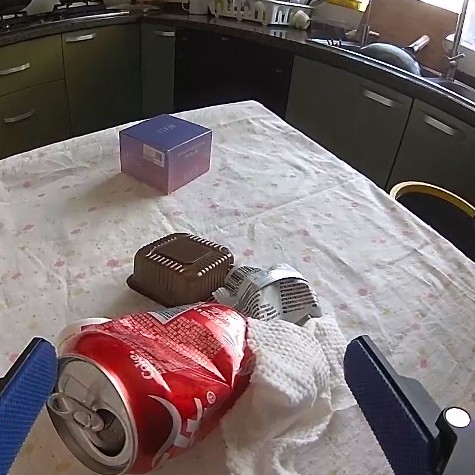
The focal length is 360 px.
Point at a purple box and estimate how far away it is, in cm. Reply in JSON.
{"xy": [165, 152], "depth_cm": 35.8}
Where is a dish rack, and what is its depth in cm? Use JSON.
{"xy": [232, 7], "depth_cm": 132.1}
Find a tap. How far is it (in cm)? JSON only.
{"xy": [457, 56], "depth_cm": 82.6}
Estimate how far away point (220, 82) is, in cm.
126.3
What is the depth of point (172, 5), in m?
1.706
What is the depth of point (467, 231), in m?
0.521
